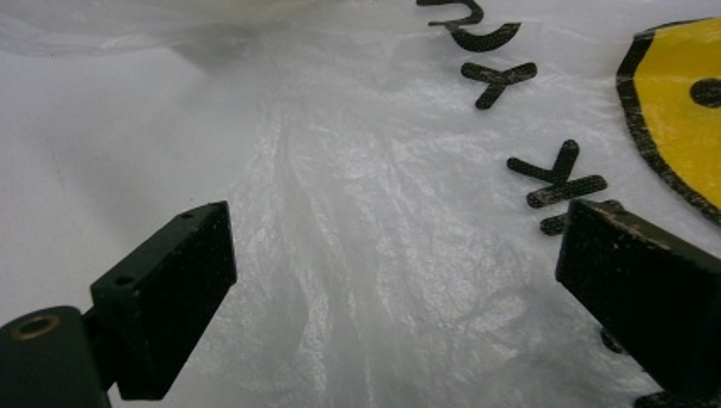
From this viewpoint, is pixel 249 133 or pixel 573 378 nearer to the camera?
pixel 573 378

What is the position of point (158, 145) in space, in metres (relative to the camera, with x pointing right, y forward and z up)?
(-0.086, 0.158, 0.026)

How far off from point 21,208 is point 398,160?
0.502 feet

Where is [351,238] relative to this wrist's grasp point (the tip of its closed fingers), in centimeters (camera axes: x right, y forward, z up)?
(-1.2, 1.7, -0.4)

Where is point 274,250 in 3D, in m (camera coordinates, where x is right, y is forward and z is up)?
(-0.029, 0.129, -0.016)

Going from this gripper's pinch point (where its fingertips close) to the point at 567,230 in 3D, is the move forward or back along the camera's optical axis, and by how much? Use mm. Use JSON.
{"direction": "back", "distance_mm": 21}

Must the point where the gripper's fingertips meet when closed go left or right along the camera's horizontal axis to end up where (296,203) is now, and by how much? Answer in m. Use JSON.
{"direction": "left", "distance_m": 0.032}

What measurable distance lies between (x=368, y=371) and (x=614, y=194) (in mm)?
102

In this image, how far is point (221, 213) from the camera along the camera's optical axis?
0.09 meters

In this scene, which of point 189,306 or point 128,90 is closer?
point 189,306

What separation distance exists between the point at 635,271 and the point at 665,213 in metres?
0.07

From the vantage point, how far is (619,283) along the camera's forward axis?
7.6 cm

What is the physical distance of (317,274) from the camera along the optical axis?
0.406ft

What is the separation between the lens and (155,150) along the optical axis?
157 mm

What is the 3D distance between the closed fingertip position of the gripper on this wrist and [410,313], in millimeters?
27

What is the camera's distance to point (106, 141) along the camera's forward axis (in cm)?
16.2

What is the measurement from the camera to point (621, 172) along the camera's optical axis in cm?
13.1

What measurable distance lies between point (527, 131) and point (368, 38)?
0.282ft

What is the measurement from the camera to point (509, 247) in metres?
0.12

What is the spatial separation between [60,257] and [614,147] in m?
0.21

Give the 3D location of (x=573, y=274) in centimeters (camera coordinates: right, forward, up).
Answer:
(5.2, 8.9, -1.7)

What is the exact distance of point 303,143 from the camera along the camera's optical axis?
0.15 meters

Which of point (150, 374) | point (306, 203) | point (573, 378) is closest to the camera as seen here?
point (150, 374)

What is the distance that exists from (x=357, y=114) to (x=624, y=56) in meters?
0.12

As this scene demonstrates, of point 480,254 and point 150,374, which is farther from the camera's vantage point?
point 480,254

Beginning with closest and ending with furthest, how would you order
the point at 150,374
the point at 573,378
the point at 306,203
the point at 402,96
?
1. the point at 150,374
2. the point at 573,378
3. the point at 306,203
4. the point at 402,96

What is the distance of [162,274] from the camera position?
65 mm
